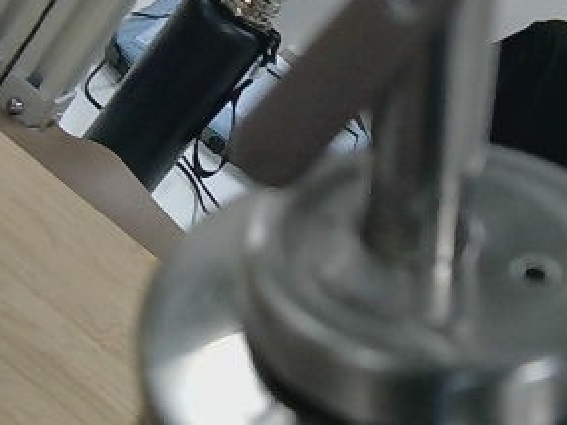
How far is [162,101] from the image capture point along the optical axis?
666 mm

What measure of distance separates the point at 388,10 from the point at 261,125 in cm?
2.5

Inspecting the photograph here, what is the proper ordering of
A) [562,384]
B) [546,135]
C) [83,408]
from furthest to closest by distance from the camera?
[546,135], [83,408], [562,384]

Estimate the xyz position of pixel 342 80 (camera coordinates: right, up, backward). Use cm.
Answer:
(0.8, 1.8, -12.3)

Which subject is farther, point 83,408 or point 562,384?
point 83,408

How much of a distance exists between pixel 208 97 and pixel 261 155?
54.4 cm

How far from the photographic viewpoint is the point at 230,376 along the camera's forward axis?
5.24 inches

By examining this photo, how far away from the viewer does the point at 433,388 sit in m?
0.118

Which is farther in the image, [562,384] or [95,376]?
[95,376]

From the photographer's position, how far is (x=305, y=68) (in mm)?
124

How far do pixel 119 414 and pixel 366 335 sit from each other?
292mm

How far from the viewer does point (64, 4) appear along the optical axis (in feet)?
1.624

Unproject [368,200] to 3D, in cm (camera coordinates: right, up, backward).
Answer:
(1.3, 0.2, -14.0)

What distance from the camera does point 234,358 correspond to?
0.135 meters

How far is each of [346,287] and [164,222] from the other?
41.7cm

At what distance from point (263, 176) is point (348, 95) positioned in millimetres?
18

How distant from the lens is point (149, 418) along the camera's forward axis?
0.437ft

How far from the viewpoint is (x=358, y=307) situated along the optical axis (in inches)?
5.04

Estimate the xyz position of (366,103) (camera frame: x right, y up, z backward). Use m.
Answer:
(0.011, 0.015, -0.125)

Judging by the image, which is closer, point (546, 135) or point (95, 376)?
point (95, 376)

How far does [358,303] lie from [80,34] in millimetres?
409

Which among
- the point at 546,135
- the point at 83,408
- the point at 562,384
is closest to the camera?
the point at 562,384

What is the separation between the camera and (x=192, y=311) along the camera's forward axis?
0.470 feet
